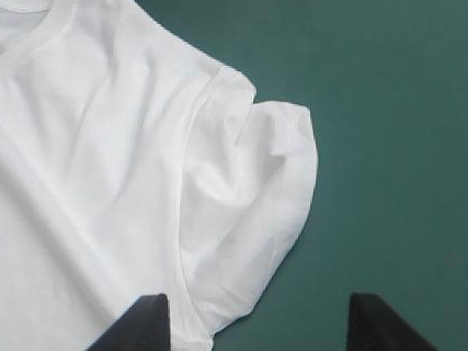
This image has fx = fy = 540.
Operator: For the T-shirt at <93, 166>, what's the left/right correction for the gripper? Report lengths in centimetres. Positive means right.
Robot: -12.4
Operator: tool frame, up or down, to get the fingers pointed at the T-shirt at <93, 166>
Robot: down
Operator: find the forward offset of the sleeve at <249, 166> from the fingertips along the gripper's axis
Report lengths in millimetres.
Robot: 302
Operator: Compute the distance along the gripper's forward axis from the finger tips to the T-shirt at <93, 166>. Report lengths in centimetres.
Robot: 30.0
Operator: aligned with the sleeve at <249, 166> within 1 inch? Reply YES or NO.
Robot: NO.
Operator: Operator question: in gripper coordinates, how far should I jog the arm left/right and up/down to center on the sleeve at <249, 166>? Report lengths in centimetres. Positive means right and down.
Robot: [-0.3, 6.0]
